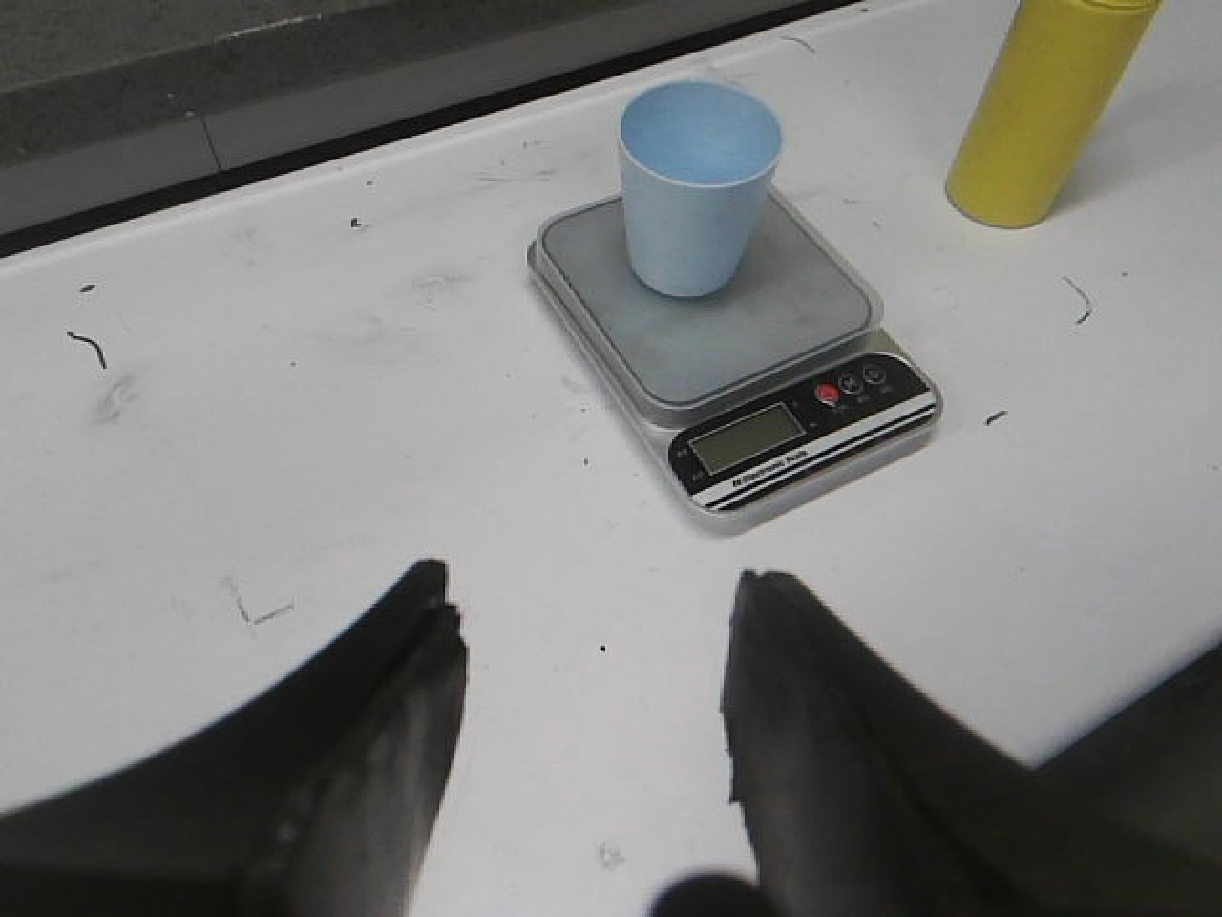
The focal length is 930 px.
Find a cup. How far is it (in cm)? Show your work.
Pixel: (697, 142)
Opposite edges: (699, 83), (699, 295)
Apparent size = 295 - 83 = 212 px
True size ≈ 10.0 cm
Distance from the camera = focal length · true size / apparent size = 930 · 10.0 / 212 = 43.9 cm
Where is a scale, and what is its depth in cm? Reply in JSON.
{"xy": [766, 390], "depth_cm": 46.2}
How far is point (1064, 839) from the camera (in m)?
0.068
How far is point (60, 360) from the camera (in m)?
0.486
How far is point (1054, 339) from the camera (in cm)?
52.2
